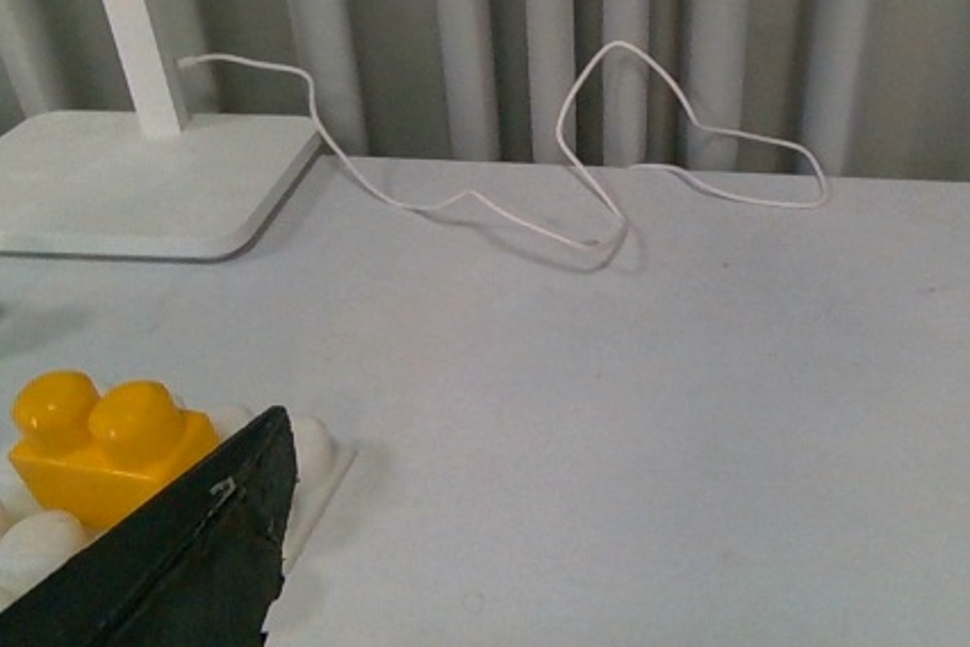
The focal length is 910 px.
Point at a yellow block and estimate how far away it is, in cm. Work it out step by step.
Pixel: (89, 456)
Edges: (30, 486), (162, 385)
Apparent size = √((162 - 30)² + (486 - 385)²) = 166 px
Physical size ≈ 5.8 cm
Depth = focal length · physical size / apparent size = 910 · 5.8 / 166 = 31.8 cm
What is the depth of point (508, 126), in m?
0.636
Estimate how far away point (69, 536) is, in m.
0.302
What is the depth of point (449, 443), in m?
0.378
